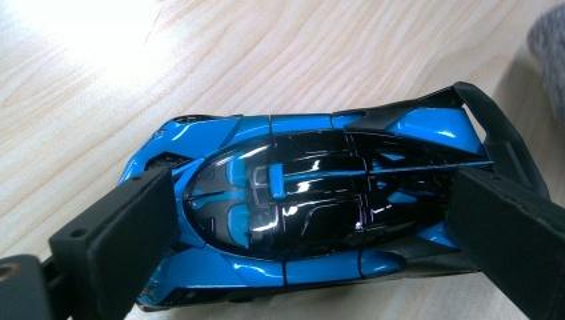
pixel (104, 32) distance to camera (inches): 6.3
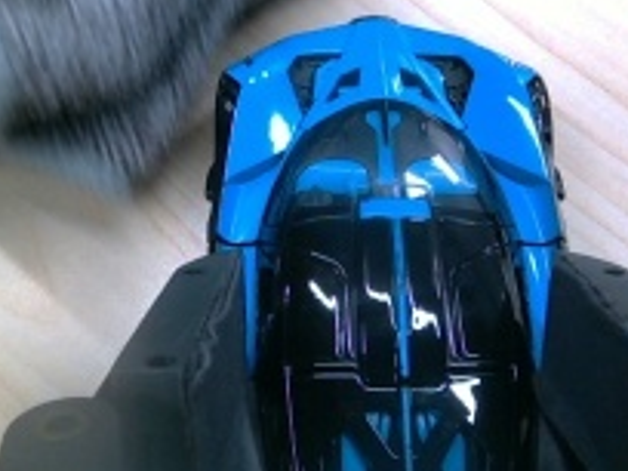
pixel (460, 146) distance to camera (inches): 4.9
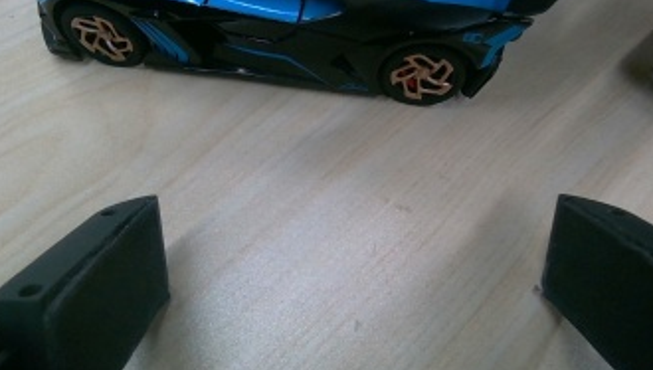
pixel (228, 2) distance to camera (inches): 4.2
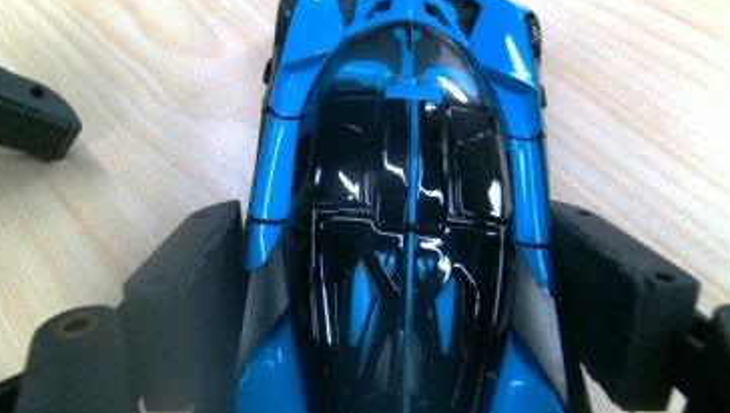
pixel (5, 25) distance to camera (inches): 5.4
